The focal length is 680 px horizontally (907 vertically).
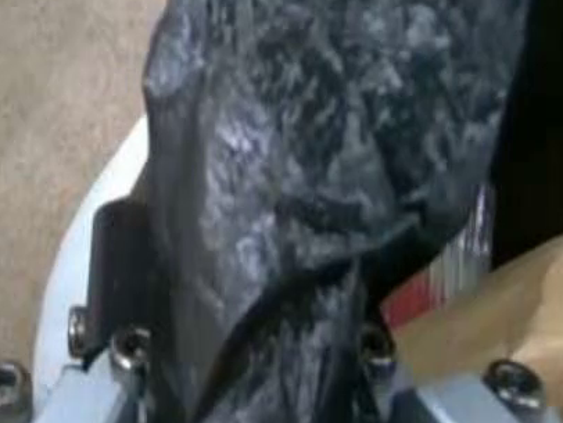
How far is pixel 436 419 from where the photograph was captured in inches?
3.61

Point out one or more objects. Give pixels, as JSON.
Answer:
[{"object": "black liner", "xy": [343, 43]}]

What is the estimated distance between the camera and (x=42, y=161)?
0.603 m

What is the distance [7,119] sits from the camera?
609 mm

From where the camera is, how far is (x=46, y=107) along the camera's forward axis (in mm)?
635

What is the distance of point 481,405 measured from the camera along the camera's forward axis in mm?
93

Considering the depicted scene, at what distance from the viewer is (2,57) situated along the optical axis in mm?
645
